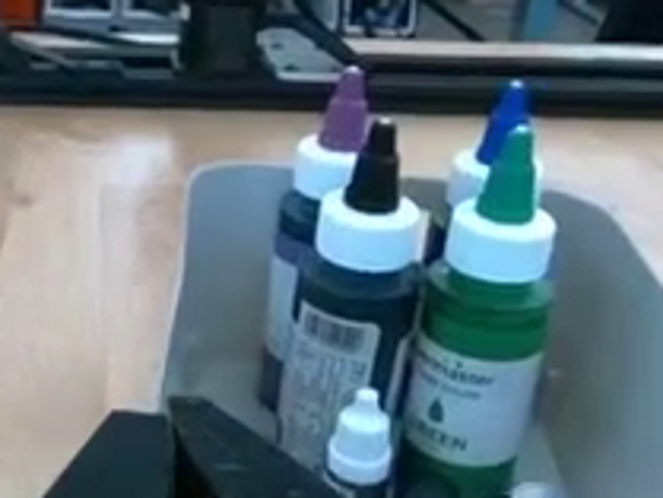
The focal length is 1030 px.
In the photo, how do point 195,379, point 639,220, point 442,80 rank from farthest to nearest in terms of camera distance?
point 442,80 → point 639,220 → point 195,379

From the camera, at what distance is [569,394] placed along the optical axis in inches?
14.27

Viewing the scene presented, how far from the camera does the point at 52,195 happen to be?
52.2 cm

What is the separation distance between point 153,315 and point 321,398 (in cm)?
13.5

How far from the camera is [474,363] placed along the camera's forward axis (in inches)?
11.97

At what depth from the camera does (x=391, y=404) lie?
315mm

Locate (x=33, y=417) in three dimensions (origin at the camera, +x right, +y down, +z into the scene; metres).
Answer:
(-0.103, 0.059, 0.349)

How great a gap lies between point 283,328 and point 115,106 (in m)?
0.345

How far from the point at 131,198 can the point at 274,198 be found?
0.184 m

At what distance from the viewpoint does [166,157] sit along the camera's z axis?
58.6 cm

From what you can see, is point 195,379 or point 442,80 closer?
point 195,379

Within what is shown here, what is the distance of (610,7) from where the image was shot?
2.505 meters

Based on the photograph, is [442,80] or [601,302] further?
[442,80]

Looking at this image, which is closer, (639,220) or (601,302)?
(601,302)

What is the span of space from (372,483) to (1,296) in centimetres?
19.4

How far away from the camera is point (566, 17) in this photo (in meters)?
2.623

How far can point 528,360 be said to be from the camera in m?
0.308

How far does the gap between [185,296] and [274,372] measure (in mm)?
42

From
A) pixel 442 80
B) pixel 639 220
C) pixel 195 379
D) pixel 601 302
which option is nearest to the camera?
pixel 601 302

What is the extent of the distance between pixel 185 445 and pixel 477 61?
691 millimetres

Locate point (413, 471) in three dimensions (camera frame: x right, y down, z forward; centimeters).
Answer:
(2.2, 6.6, 32.1)

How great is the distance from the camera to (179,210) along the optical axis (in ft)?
1.703

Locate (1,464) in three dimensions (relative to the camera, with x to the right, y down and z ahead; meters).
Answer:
(-0.106, 0.071, 0.323)
